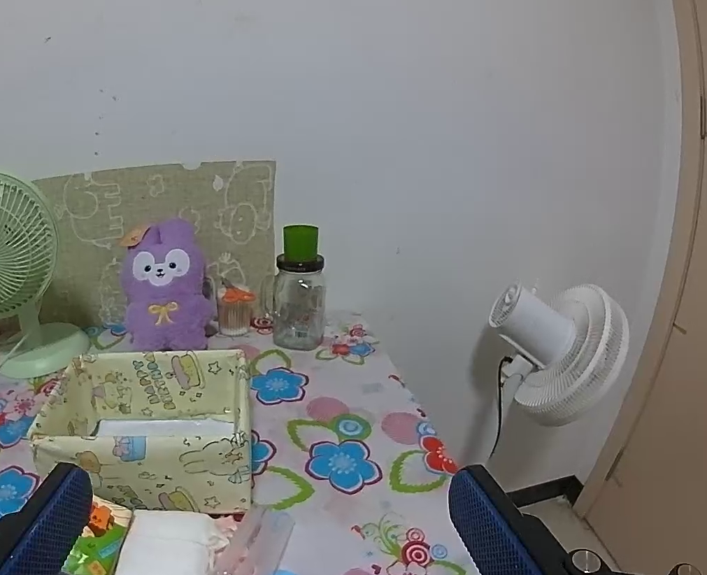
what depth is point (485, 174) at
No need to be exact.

81 centimetres

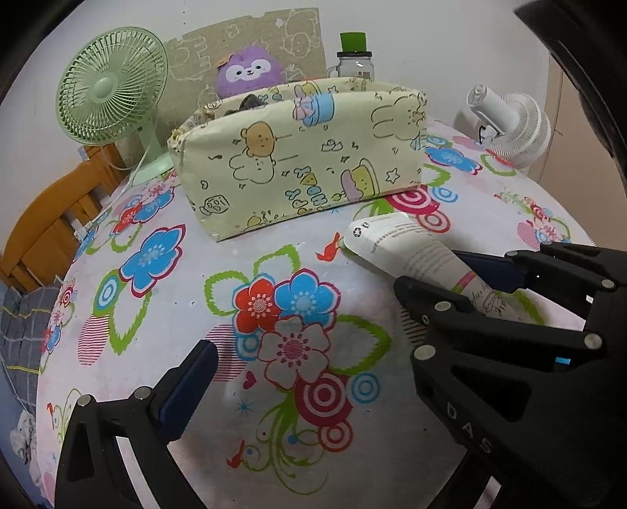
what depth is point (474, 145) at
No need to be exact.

29 centimetres

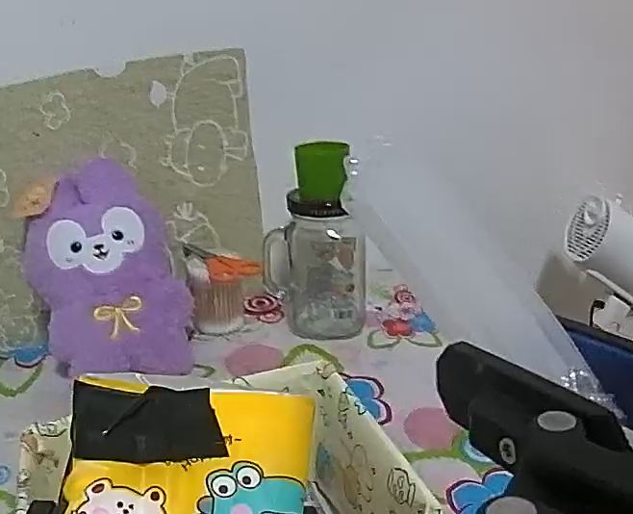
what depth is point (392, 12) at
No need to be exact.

66 centimetres

